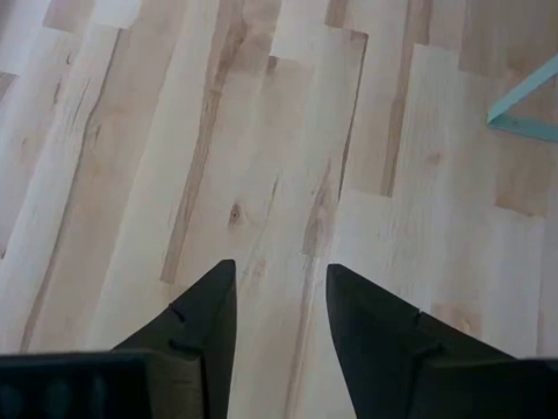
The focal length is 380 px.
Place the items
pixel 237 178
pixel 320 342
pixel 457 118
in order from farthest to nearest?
1. pixel 457 118
2. pixel 237 178
3. pixel 320 342

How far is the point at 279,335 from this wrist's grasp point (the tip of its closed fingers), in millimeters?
205

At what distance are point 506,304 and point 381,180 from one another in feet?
0.46

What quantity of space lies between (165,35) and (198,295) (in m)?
0.34

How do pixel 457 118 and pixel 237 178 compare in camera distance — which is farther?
pixel 457 118

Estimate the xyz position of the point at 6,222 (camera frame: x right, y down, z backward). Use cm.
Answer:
(-23.1, 1.1, -30.0)

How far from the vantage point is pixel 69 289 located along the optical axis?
29.3 centimetres

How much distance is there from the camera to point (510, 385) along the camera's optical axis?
4.4 cm

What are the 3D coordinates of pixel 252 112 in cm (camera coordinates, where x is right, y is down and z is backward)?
(-2.4, -8.7, -33.9)

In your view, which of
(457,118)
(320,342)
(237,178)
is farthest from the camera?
(457,118)

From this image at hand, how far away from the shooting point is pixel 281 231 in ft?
1.04

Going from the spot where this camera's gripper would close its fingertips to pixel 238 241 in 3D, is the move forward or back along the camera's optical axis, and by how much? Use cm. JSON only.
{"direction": "forward", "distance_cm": 20.2}

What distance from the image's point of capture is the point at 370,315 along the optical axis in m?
0.08

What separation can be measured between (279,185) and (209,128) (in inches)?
3.18

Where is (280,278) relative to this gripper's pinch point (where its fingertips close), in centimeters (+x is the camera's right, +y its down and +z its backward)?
(-0.1, 3.6, -19.9)

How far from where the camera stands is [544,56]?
1.220 ft

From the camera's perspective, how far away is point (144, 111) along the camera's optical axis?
331 millimetres

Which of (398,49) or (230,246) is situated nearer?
(230,246)

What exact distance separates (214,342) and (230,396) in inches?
9.79

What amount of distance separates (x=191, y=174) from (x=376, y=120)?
0.563 feet

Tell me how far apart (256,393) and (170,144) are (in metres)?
0.22

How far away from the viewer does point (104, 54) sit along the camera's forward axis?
0.34 metres

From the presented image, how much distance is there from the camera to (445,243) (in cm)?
32.5

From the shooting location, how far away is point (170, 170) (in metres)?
0.32

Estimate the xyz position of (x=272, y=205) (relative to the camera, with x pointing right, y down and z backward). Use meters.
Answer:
(-0.006, -0.003, -0.321)

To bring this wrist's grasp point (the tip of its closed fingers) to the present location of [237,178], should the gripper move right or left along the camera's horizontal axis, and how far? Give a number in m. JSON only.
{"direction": "left", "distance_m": 0.038}

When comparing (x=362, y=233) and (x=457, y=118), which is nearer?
(x=362, y=233)
